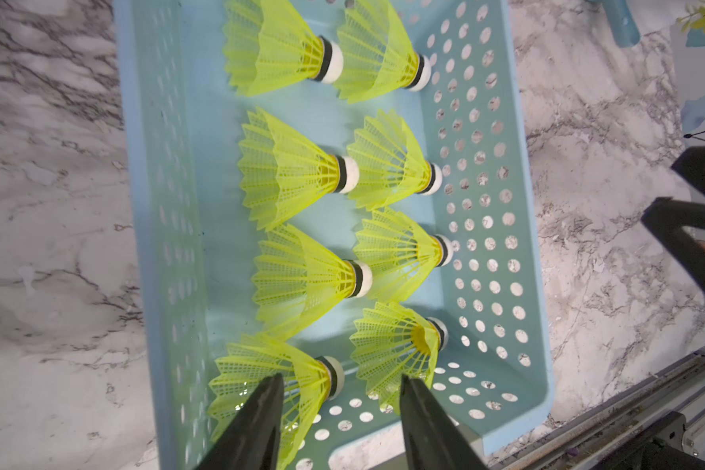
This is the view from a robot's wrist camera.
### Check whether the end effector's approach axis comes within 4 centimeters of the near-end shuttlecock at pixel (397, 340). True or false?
false

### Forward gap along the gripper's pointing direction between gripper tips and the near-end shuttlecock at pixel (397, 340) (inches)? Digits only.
3.2

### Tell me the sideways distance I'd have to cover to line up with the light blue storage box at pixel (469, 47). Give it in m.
right 0.098

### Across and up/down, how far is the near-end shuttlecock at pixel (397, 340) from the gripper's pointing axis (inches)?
right 1.7, then down 2.6

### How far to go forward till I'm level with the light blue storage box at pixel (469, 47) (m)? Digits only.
0.177

